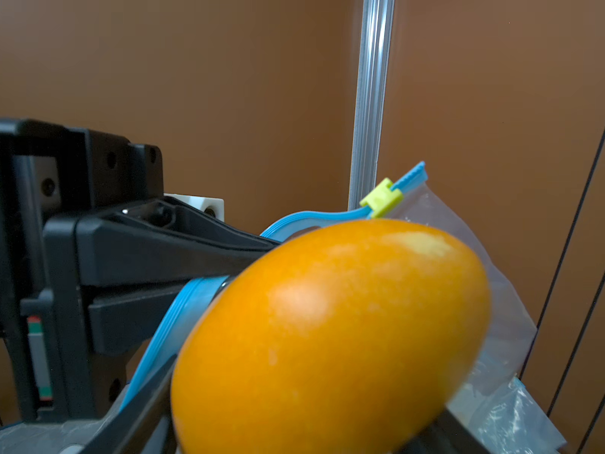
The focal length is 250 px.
the spot at pixel (362, 164) depth from viewpoint: 591 mm
the spot at pixel (490, 38) observed depth: 379 mm
sensor-to-spot at pixel (74, 238) distance: 76 mm
